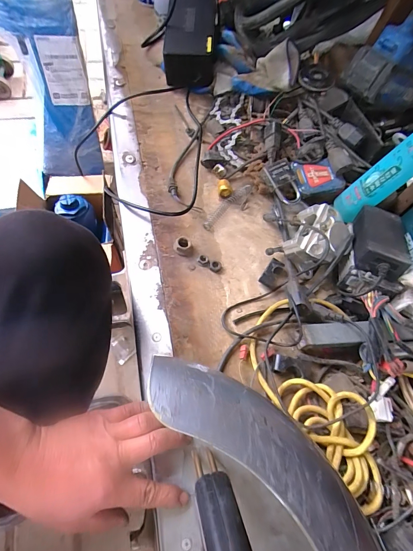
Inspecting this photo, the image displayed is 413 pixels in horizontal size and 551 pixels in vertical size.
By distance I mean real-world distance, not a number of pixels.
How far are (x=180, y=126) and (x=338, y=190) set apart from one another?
290mm

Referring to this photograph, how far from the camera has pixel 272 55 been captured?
515 mm

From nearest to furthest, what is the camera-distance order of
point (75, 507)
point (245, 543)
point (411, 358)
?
1. point (245, 543)
2. point (75, 507)
3. point (411, 358)

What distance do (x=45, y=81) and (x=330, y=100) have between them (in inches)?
21.20

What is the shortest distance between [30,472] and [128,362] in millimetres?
397

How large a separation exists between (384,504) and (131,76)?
74.3 centimetres

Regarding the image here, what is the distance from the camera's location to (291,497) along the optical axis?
0.212 m

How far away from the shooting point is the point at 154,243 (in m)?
0.424

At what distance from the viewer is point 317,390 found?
1.150 ft

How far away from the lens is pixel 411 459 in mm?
321

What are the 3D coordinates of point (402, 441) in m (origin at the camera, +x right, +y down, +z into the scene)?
(0.211, 0.179, 0.327)

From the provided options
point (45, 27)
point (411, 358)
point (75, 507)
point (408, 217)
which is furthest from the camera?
point (45, 27)

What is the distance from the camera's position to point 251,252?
1.459ft

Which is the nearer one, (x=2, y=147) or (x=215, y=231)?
(x=215, y=231)

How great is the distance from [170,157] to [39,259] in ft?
1.012

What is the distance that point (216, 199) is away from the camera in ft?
1.558

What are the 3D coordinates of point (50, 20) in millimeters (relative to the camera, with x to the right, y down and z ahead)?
(-257, -420, 500)

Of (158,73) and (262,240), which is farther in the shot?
(158,73)

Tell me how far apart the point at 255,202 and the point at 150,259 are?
197 mm

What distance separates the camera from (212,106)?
1.864 feet

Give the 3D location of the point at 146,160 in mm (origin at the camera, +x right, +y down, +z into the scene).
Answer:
(-97, -185, 490)

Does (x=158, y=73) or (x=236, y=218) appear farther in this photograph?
(x=158, y=73)

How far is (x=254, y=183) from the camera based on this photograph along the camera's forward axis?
1.626 feet
